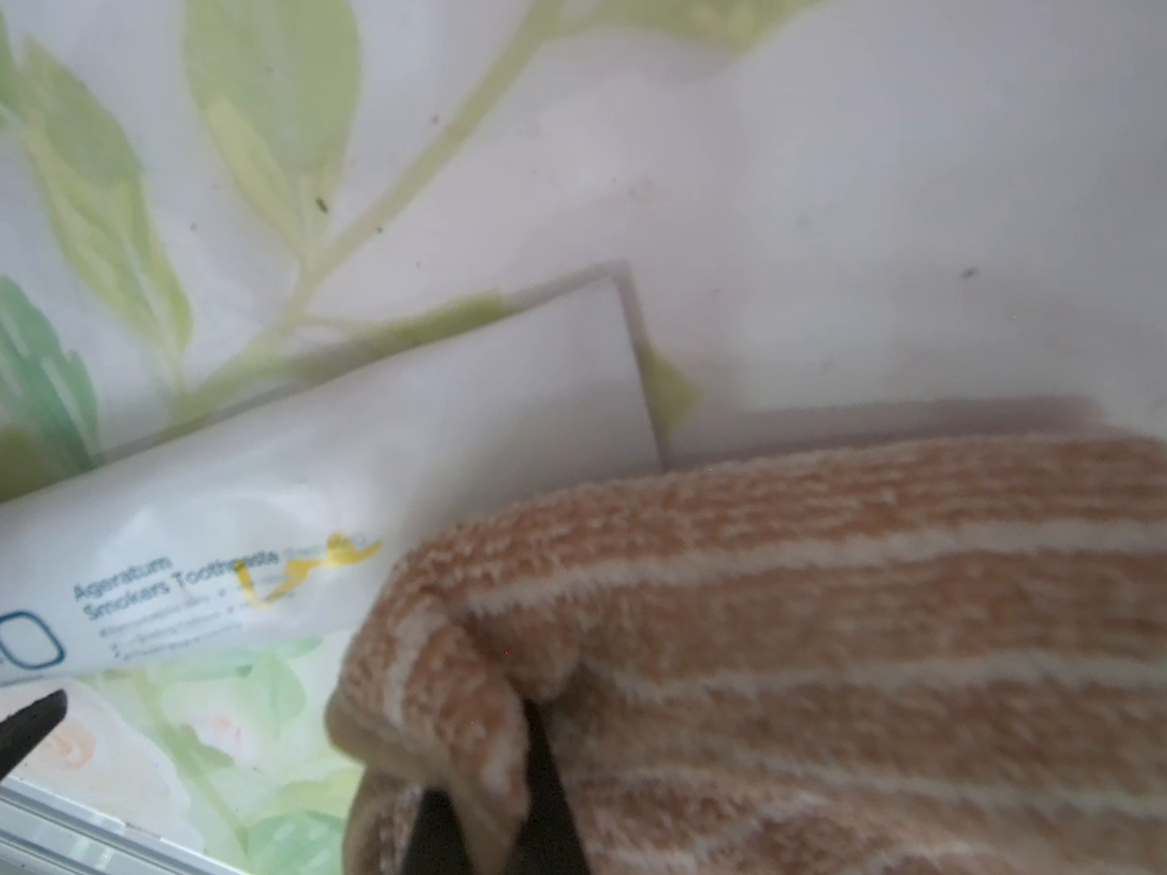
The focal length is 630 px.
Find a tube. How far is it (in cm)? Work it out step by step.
Position in the image: (235, 537)
Edges: (191, 433), (269, 643)
Size in the image = √((269 - 191)² + (643 - 433)²) = 224 px
Actual size ≈ 3.9 cm
Depth = focal length · actual size / size in the image = 630 · 3.9 / 224 = 11.0 cm
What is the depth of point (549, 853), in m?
0.065
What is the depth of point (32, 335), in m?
0.116
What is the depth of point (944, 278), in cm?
8.1
